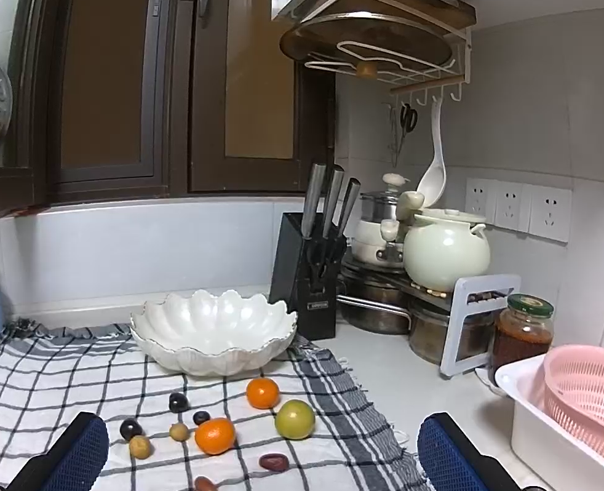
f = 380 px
Operator: depth from camera for the point at 60,175
Robot: 75 cm
Operator: how far away is the white scalloped bowl at 213,332 from the camera in this shot
Robot: 69 cm
Operator: how far between the white tub at 565,464 and the green citrus at 294,420
Robot: 32 cm
Operator: Please report the distance between the lens and the white tub at 565,464.
Robot: 28 cm
Operator: Can you estimate how far the point at 403,171 is from the white scalloped bowl at 213,332?
Robot: 53 cm
Operator: I wonder if the green citrus at 294,420 is further away from the camera than the point at 38,381.
Robot: no
Operator: Give me the depth of the point at 471,359.
Robot: 58 cm
Operator: Where along the depth axis is the point at 43,392, counting from the camera?
Robot: 44 cm
